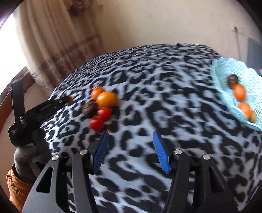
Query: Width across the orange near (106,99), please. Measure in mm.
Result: 49 mm.
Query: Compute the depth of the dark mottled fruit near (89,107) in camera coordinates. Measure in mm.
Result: 222 mm.
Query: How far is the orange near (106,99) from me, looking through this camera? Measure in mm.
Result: 213 mm.
